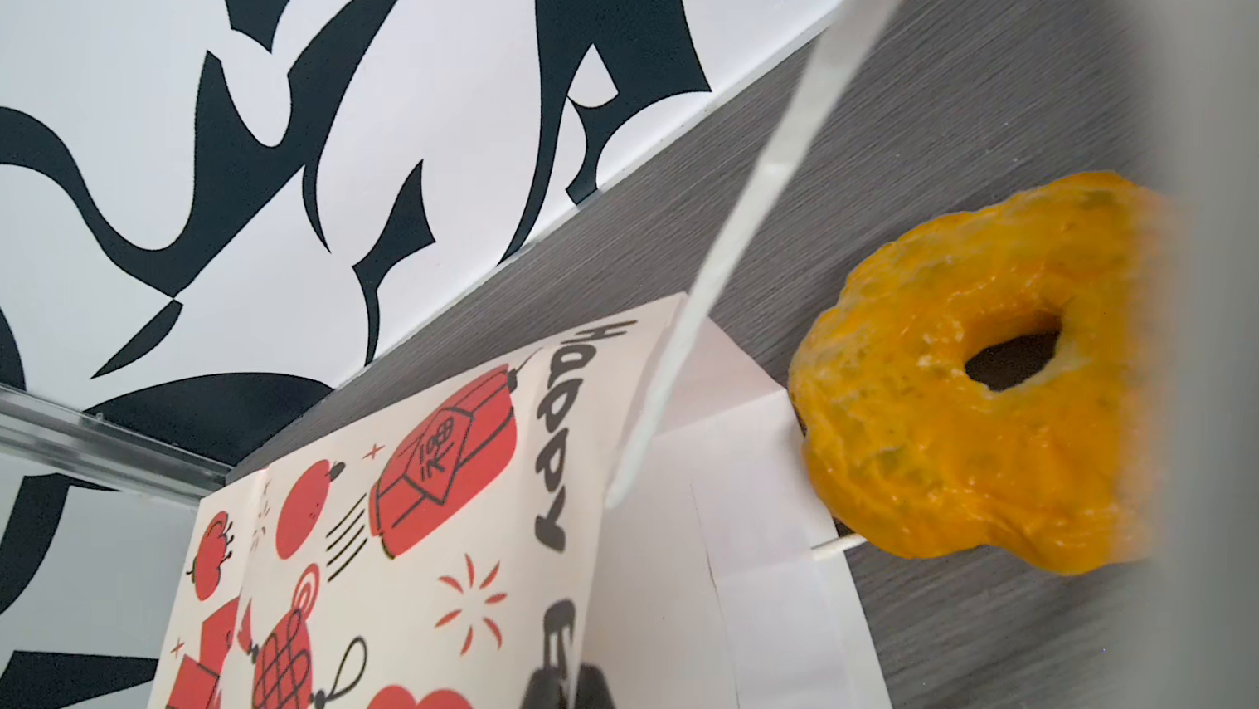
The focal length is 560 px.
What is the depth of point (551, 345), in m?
0.129
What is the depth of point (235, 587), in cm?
20.4
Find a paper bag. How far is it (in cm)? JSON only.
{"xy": [401, 570], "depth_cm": 13.3}
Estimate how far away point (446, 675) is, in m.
0.106
